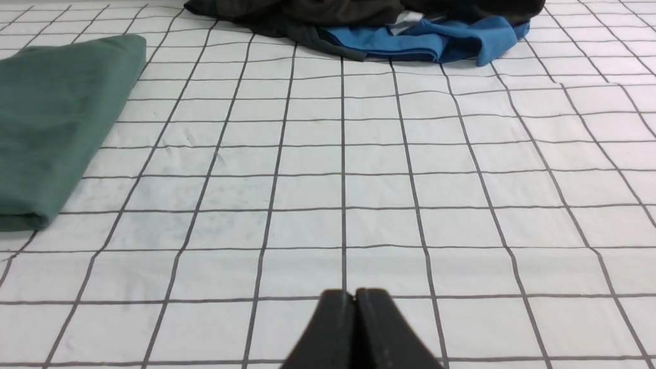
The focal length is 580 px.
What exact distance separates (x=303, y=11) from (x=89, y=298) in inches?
14.92

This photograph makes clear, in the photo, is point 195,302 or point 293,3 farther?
point 293,3

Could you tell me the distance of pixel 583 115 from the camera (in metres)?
0.469

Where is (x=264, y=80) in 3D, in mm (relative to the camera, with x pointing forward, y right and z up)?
(534, -59, 96)

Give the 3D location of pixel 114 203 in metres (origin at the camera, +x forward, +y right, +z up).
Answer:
(0.385, -0.141, -0.013)

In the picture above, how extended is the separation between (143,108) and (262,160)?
0.450 feet

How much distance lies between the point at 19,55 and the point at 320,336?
498mm

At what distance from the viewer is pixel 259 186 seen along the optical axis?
0.395 meters

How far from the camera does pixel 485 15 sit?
0.579 metres

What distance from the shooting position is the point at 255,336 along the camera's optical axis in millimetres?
293

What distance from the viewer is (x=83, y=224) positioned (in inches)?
14.47

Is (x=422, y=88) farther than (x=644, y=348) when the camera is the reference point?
Yes

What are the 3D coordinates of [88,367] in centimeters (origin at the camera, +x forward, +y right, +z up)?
(28.2, -11.6, -8.8)

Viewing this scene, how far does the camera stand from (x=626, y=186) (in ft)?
1.276

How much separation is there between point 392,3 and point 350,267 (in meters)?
0.339

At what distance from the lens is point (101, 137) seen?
0.428 meters

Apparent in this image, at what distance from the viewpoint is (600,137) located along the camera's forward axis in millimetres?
440

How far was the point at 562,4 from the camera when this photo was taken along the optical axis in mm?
685

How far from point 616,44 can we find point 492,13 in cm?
13.1

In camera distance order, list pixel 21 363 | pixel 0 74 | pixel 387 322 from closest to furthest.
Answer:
pixel 387 322, pixel 21 363, pixel 0 74

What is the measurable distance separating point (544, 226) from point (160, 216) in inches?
9.53

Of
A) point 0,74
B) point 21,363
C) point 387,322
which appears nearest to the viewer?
point 387,322
